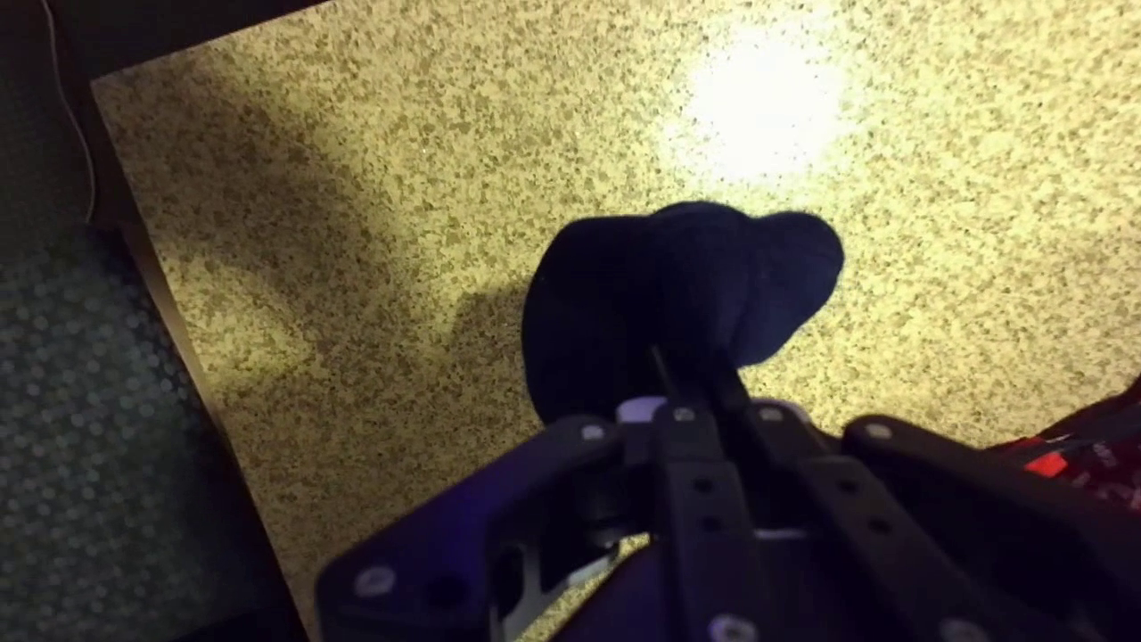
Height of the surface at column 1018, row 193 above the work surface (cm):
0
